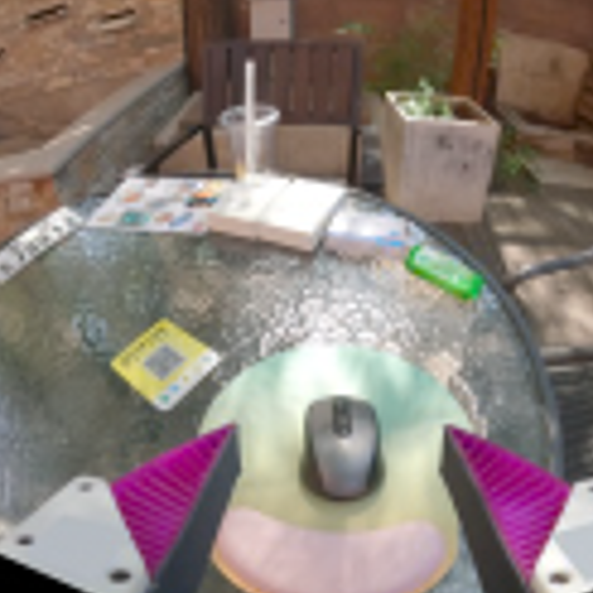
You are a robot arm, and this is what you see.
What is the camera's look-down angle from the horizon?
roughly 43 degrees
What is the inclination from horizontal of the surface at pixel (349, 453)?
roughly 6 degrees
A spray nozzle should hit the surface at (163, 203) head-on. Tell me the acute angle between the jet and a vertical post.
roughly 1 degree
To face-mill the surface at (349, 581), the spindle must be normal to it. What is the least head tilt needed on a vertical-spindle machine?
roughly 11 degrees
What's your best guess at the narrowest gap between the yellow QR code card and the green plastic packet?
roughly 24 cm
